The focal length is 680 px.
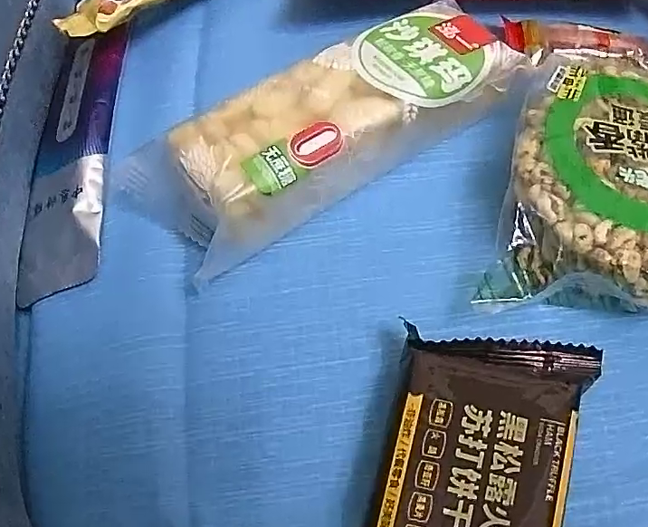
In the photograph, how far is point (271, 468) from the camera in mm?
172

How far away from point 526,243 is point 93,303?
0.435 ft

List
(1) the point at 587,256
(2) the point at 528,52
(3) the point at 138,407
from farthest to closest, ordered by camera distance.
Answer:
1. (2) the point at 528,52
2. (3) the point at 138,407
3. (1) the point at 587,256

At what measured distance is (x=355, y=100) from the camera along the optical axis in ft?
0.633

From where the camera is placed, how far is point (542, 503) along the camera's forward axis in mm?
137

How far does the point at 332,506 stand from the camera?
16.5 cm

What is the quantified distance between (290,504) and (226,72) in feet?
0.516

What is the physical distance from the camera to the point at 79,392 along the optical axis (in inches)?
7.58

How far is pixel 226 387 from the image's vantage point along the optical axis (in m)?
0.185

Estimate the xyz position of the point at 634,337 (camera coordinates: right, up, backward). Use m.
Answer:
(0.088, -0.019, -0.176)

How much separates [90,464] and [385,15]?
18.9 centimetres

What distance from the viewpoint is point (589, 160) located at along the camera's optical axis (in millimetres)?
175

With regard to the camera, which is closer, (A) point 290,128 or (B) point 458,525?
(B) point 458,525

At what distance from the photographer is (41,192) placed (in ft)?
0.754

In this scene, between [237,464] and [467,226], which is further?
[467,226]

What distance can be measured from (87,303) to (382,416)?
10.1cm

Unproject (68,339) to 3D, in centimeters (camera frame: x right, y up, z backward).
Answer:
(-8.2, -2.0, -20.2)

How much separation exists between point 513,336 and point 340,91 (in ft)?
0.285

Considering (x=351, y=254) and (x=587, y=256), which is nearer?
(x=587, y=256)

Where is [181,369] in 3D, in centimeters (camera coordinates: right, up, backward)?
(-4.1, -2.9, -19.0)

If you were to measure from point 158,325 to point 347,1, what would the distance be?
146 millimetres

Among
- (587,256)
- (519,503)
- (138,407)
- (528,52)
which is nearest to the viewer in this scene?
(519,503)

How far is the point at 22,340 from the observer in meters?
0.207
